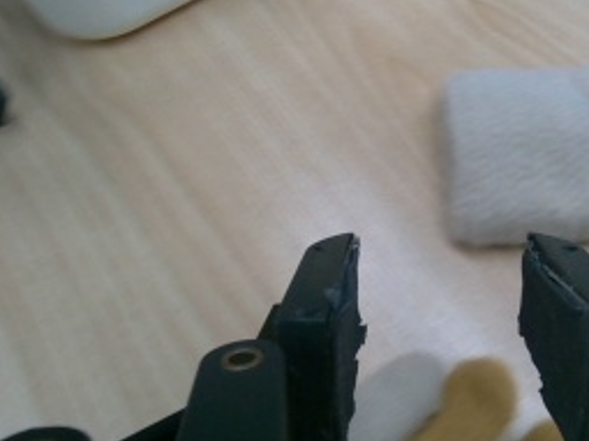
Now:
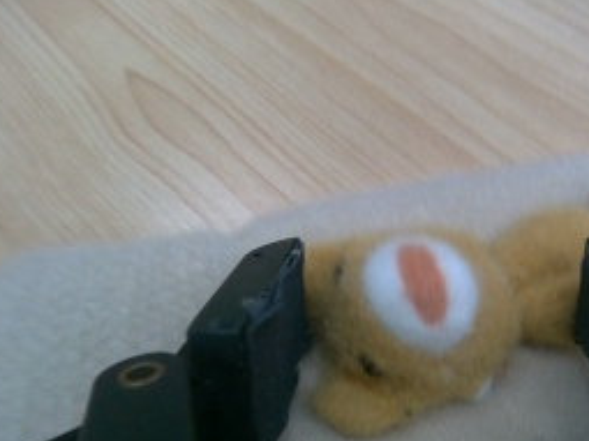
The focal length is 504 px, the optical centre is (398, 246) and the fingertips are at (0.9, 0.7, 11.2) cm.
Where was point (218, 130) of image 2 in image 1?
[535, 31]
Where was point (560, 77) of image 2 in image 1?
out of view
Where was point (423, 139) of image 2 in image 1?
out of view
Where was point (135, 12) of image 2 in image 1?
out of view
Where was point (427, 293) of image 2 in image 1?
out of view
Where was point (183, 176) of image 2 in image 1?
[519, 55]
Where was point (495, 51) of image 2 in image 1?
out of view
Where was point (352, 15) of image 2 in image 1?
out of view
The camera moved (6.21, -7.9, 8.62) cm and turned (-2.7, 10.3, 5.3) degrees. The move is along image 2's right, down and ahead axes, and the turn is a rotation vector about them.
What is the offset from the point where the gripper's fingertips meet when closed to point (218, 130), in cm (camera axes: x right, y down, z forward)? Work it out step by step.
In image 1: (535, 31)
Lens distortion: small
Corrected for the turn = (535, 31) rotated by (2.7, -10.3, -5.3) degrees = (422, 1)
Parallax in x = 422 - 218 = 204 px
Pixels from centre = 422 - 398 = 24 px
Depth = (focal length * move right - pixels from centre * move ahead) / parallax = (504 * 6.21 - 24 * 8.62) / 204 = (3129.84 - 206.88) / 204 = 2922.96 / 204 = 14.3 cm
Right of the camera = (x - centre x) * depth / focal length = (218 - 398) * 14.3 / 504 = -5.1 cm
Down from the camera = (y - centre y) * depth / focal length = (130 - 246) * 14.3 / 504 = -3.3 cm
From the fingertips = (right, down, depth) - fingertips = (-5.1, -3.3, 14.3) - (0.9, 0.7, 11.2) = (-6.0, -4.0, 3.1) cm
Between the fingers? no
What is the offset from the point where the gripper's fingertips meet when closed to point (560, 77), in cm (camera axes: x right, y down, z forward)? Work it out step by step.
In image 1: out of view, so can't triangulate
Estimated depth ≈ 15.9 cm
Right of the camera = (x - centre x) * depth / focal length = (560 - 398) * 15.9 / 504 = 5.1 cm
Down from the camera = (y - centre y) * depth / focal length = (77 - 246) * 15.9 / 504 = -5.3 cm
From the fingertips = (right, down, depth) - fingertips = (5.1, -5.3, 15.9) - (0.9, 0.7, 11.2) = (4.2, -6.0, 4.7) cm
Between the fingers? no
